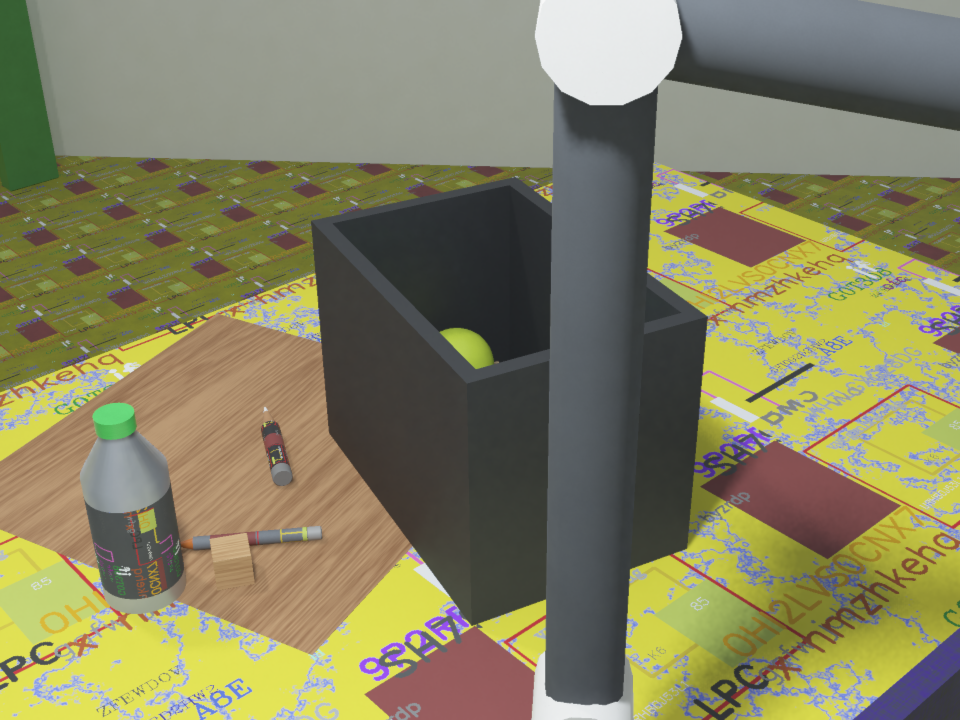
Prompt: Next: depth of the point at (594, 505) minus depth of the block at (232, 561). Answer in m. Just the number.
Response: -0.37

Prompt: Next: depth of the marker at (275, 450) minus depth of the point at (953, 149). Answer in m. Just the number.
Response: -2.77

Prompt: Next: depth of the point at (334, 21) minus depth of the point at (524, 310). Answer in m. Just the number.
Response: 2.70

